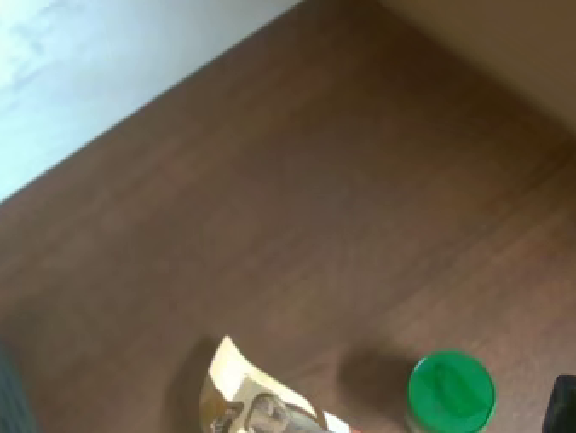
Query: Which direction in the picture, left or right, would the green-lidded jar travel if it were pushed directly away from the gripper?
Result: right
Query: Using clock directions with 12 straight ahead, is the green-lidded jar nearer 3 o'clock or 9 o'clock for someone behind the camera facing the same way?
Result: 3 o'clock
